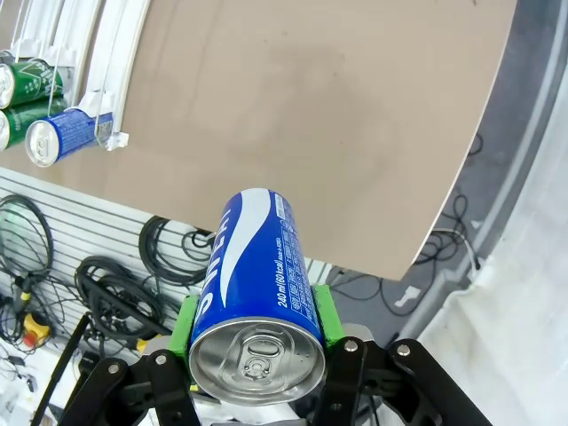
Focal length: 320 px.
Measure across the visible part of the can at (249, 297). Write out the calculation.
Physical span ≈ 4.3 cm
Opposite edges: (199, 304), (310, 290)
Span in the image = sqrt((310 - 199)^2 + (304 - 290)^2) = 112 px
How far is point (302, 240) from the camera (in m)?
0.480
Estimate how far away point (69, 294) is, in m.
0.697
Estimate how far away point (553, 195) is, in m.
1.189
